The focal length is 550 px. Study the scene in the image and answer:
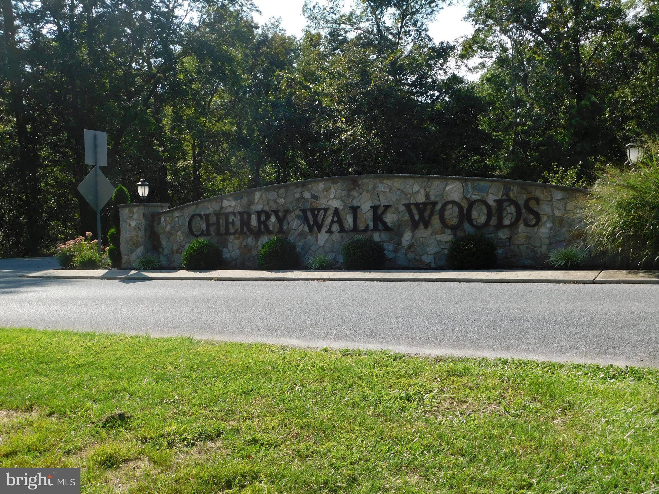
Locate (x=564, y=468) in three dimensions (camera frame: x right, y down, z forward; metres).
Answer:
(1.28, 1.20, 2.98)

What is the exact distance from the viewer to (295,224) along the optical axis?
717 inches

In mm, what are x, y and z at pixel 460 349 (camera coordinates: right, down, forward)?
(1395, 1091, 5809)

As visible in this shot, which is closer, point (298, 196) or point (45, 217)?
point (298, 196)

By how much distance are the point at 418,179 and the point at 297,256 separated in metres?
4.52

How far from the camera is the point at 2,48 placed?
29203mm

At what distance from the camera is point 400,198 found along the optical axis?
16.6 m

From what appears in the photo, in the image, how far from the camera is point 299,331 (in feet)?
23.2

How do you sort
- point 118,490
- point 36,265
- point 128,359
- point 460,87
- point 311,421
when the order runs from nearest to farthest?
point 118,490, point 311,421, point 128,359, point 36,265, point 460,87

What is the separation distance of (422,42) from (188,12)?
15309 mm

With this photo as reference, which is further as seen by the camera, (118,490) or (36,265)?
(36,265)

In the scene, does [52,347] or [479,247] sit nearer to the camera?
[52,347]

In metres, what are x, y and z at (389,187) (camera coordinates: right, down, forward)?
(1.83, -1.82, 16.81)

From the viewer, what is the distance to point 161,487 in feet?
9.45

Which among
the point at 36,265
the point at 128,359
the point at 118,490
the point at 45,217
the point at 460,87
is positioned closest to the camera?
the point at 118,490

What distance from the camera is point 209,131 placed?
118 feet

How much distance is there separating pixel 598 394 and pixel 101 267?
18.7 meters

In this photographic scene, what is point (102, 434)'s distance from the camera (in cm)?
354

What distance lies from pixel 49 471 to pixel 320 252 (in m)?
14.7

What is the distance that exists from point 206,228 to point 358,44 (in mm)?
13941

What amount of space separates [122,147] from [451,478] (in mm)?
34264

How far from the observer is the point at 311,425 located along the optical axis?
360 centimetres

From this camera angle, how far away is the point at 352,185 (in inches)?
683
